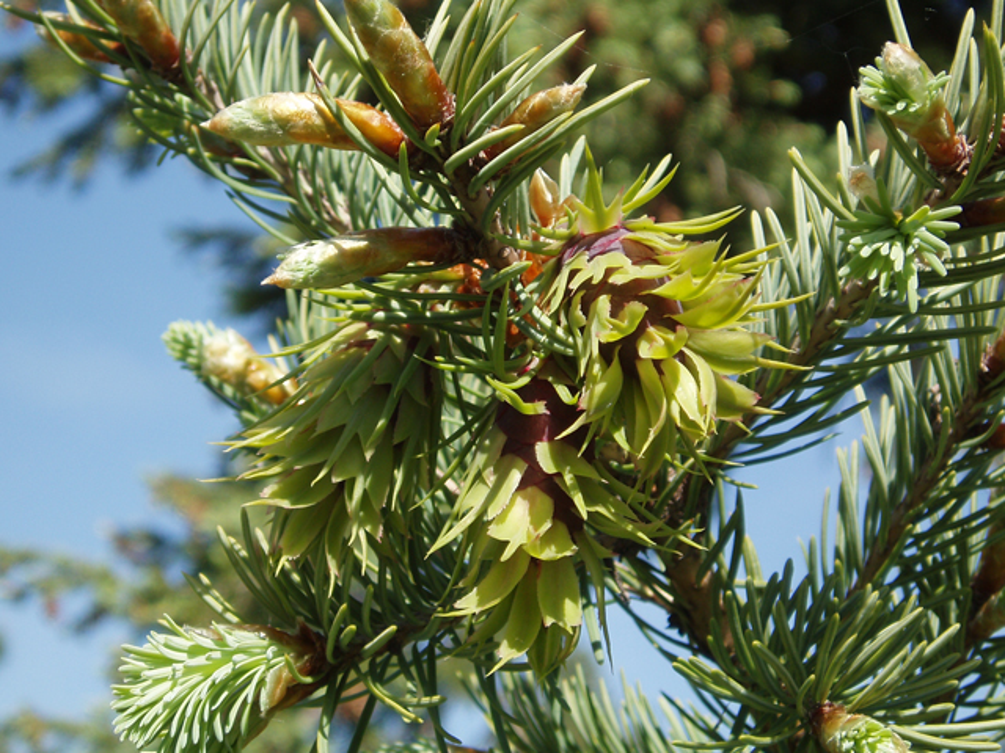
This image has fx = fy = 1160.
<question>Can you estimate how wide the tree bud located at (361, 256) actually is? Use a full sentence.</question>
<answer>The tree bud located at (361, 256) is approximately 0.5 cm in width.</answer>
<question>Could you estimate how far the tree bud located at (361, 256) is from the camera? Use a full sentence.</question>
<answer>From where the picture was taken, the tree bud located at (361, 256) is about 13.6 cm away.</answer>
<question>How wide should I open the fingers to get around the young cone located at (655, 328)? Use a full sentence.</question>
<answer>The width of the young cone located at (655, 328) is 2.2 cm.</answer>
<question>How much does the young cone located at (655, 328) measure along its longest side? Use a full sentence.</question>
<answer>Lengthwise, the young cone located at (655, 328) comes in at around 3.5 cm.</answer>
